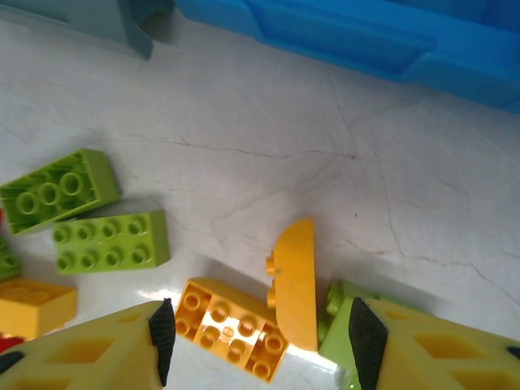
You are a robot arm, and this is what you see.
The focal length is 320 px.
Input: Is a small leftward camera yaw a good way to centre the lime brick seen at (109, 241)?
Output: yes
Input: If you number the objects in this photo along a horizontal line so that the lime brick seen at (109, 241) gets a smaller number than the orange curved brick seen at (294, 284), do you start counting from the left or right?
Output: left
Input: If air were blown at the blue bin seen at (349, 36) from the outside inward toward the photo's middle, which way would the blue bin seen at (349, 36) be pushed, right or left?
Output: left
